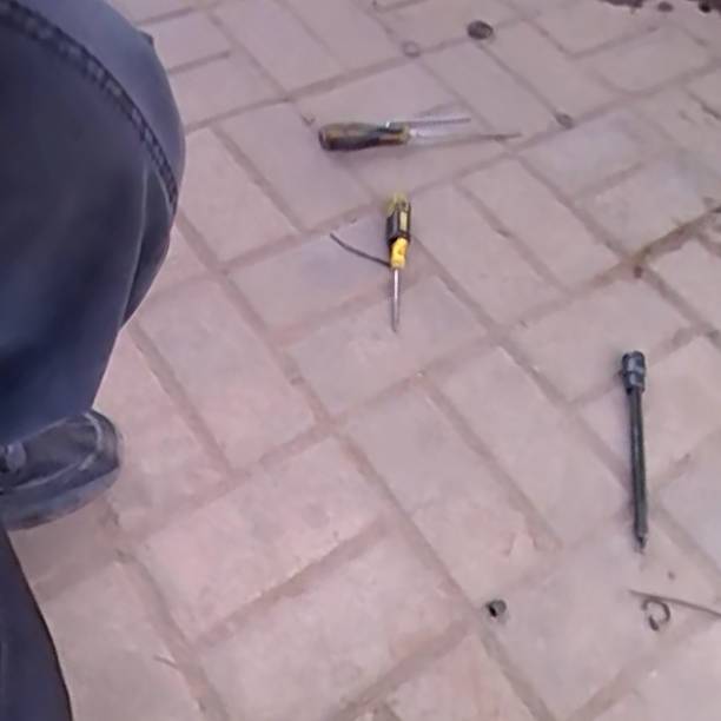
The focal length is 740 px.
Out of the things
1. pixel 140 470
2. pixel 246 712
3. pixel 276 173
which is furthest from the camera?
pixel 276 173

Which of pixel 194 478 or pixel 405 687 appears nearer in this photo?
pixel 405 687

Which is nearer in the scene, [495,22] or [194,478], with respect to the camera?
[194,478]

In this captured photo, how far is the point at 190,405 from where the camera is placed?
0.63 metres

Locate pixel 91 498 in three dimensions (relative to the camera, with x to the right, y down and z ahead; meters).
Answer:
(-0.206, 0.106, 0.569)

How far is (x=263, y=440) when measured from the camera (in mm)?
615

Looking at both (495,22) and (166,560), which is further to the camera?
(495,22)

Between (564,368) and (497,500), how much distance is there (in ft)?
0.49

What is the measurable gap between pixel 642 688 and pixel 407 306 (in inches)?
14.52

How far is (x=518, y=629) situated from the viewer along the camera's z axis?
1.893 ft

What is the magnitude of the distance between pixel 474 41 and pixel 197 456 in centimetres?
53.6

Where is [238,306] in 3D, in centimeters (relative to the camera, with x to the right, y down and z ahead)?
(-11.1, -4.9, 67.8)

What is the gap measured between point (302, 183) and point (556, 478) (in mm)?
374

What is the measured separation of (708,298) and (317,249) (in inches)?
15.47

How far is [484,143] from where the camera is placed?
783 mm

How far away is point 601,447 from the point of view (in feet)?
2.16

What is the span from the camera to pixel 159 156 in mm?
272

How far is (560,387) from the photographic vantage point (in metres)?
0.69

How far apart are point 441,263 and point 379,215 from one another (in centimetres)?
7.8

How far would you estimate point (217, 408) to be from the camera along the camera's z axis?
24.63 inches

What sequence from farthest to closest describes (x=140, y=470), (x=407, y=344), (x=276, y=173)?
(x=276, y=173) → (x=407, y=344) → (x=140, y=470)

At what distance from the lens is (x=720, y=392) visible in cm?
69.1

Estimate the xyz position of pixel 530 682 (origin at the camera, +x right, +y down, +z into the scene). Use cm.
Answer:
(12.6, 23.9, 55.3)
